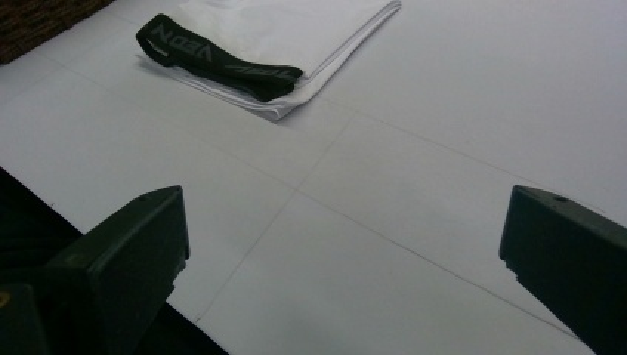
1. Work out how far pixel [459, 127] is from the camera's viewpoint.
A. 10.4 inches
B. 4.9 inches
A
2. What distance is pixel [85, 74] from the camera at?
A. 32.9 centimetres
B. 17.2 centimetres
A
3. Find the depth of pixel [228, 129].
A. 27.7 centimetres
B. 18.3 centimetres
A
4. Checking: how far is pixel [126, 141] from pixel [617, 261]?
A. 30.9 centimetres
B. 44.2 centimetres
A
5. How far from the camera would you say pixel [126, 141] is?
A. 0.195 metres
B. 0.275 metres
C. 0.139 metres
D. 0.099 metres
B
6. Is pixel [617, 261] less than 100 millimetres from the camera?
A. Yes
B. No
A
